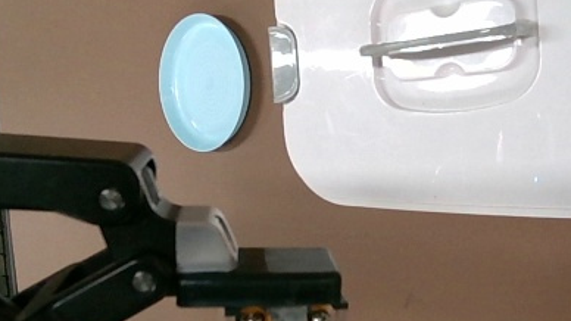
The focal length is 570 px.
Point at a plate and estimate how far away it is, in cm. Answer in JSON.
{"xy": [203, 65], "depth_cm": 76.5}
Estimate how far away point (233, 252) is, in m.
0.174
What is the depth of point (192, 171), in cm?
82.3
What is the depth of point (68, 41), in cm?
100.7
